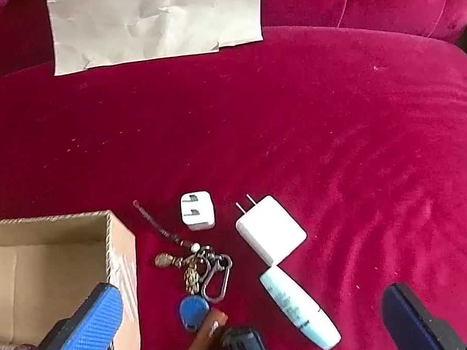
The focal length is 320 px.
How much jaw opening does the small white plug at pixel column 266, row 226 require? [cm] Use a full sentence.
The small white plug at pixel column 266, row 226 has a width of 5.2 cm.
Tell me how far it is between the brown tube at pixel column 215, row 321 and the small white plug at pixel column 266, row 226. [cm] Use a full sentence.
The estimated distance from the small white plug at pixel column 266, row 226 to the brown tube at pixel column 215, row 321 is 9.3 cm.
